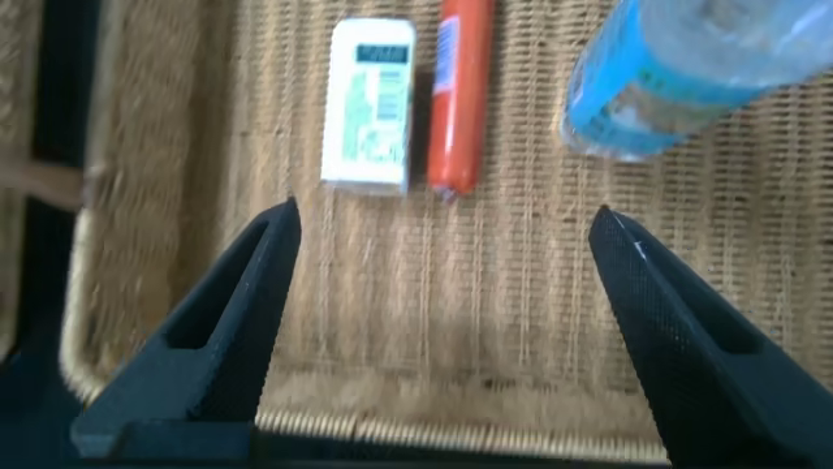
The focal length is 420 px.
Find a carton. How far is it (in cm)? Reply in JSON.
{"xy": [368, 106], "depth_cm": 20.3}
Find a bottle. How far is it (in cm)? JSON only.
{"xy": [677, 65], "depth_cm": 13.5}
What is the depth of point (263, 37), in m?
0.26
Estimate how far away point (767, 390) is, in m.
0.07
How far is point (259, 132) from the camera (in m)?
0.25
